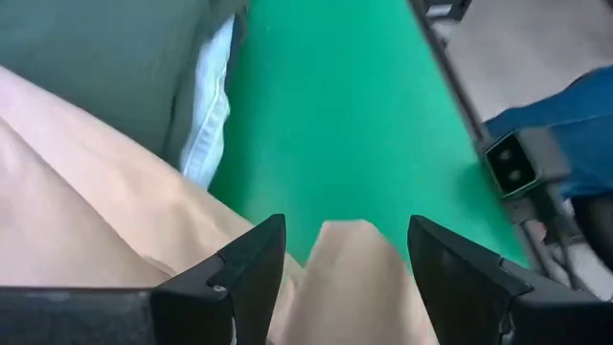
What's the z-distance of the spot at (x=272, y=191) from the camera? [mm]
265
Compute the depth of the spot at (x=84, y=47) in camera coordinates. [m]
0.191
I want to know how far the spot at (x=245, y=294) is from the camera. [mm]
65
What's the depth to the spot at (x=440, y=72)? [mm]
330
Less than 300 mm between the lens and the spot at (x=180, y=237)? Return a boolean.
true
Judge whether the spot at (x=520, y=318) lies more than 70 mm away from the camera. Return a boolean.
false
